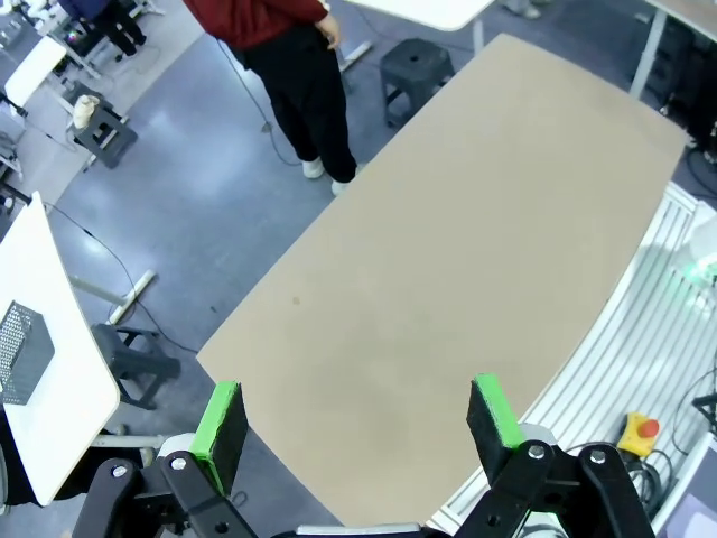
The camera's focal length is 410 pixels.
### Does the bare tan table at column 448, row 247 fall at a range of less than 110 centimeters from the camera?
Options: Yes | No
Yes

### What is the depth value of pixel column 534, row 393?
Options: 32 centimeters | 15 centimeters | 67 centimeters
67 centimeters

### Distance of pixel column 313, row 197 from the lens?
Options: 202 centimeters | 112 centimeters
202 centimeters

